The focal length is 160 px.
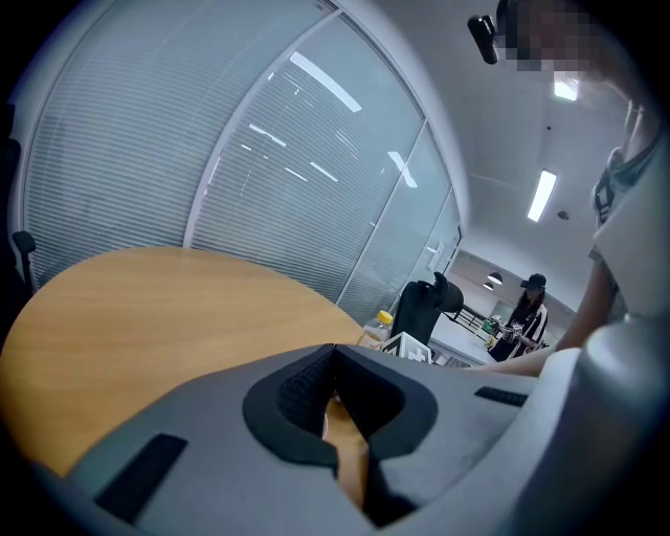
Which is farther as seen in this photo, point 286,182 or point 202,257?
point 286,182

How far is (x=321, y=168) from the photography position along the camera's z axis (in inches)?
30.45

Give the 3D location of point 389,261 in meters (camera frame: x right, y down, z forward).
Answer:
(0.556, -0.070, 1.547)

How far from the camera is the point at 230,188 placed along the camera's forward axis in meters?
0.58

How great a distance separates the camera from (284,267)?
36.21 inches

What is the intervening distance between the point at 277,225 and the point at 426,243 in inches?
74.40

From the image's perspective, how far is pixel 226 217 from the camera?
2.057 ft

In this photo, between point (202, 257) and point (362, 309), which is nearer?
point (202, 257)

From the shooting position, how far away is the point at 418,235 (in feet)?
5.50

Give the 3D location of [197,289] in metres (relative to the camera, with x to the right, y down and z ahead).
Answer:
(-0.394, 0.061, 0.367)

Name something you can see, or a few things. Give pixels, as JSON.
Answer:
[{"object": "person", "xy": [528, 309]}]

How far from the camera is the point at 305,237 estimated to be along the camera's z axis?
35.83 inches

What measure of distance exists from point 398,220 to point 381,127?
76.9cm

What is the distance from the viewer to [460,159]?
1.58 metres

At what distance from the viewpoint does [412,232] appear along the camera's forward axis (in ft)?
5.19

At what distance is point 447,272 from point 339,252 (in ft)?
11.24

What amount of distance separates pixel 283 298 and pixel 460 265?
4275 millimetres

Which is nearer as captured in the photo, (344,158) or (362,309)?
(344,158)
